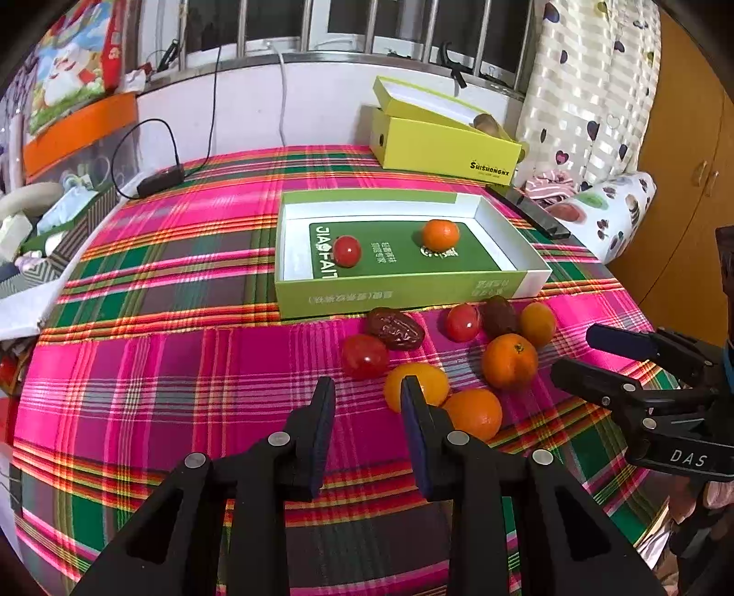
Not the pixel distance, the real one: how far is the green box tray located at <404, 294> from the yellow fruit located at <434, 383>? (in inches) 3.1
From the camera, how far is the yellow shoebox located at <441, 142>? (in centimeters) 41.5
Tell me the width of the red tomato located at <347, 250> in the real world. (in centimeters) 2.5
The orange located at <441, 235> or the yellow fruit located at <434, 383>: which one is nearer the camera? yellow fruit
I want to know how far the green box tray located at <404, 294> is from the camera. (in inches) 8.2
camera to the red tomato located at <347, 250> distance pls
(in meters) 0.233
